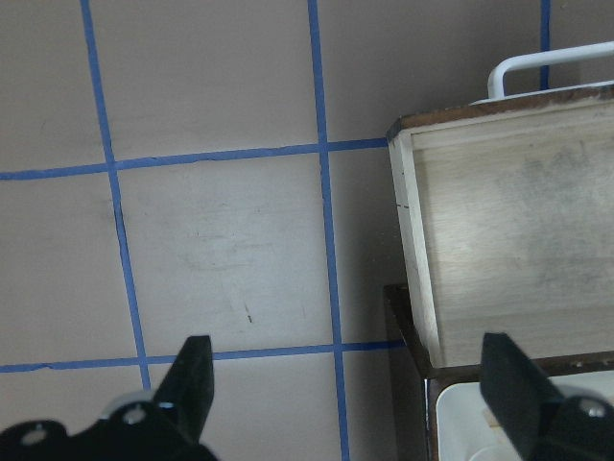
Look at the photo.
I need to know which of the surface at [590, 308] and the surface at [135, 69] is farther from the camera.
The surface at [135, 69].
Camera-to-surface at [117, 357] range (meters)?
0.546 m.
How much is the distance from the surface at [365, 255] to the surface at [117, 357] (meters)?
0.325 m.
Camera-to-surface at [295, 21] range (meters)?
0.471 m.
what is distance of the surface at [217, 203] to the camera
Use meters.
0.508 m.
Compute the depth of the surface at [229, 207] in camera coordinates. Use meters.
0.508 m.
camera to the surface at [365, 255] distance pls
Use meters.
0.514 m.
